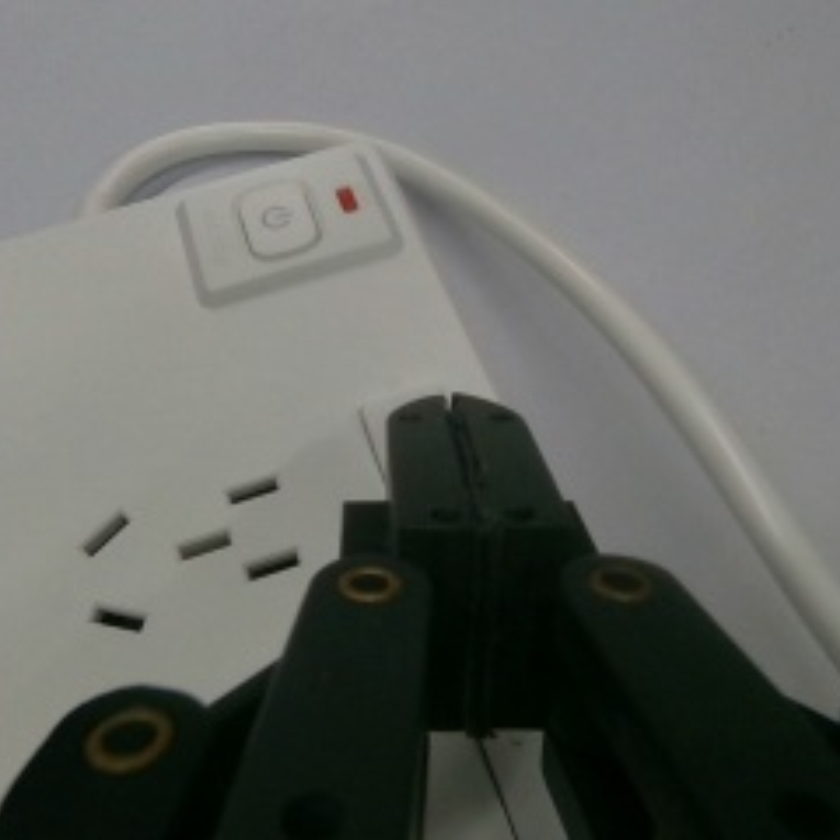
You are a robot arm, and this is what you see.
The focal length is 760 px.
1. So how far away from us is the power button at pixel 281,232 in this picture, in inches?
5.6 inches
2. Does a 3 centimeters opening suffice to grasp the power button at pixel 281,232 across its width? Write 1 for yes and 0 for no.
1
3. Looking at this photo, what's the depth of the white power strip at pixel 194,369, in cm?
13.1 centimeters
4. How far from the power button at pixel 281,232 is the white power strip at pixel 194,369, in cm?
3.2 centimeters
